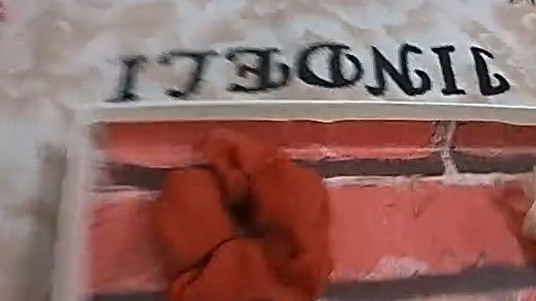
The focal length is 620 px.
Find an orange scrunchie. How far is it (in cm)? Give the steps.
Pixel: (244, 222)
Endpoints: (154, 225), (327, 212)
Size in the image = √((327 - 154)² + (225 - 212)²) = 173 px
Real size ≈ 7.8 cm
Depth = focal length × real size / size in the image = 620 × 7.8 / 173 = 28.0 cm
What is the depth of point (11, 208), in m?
0.304
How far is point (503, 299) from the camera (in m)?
0.300
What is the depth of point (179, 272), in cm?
27.2
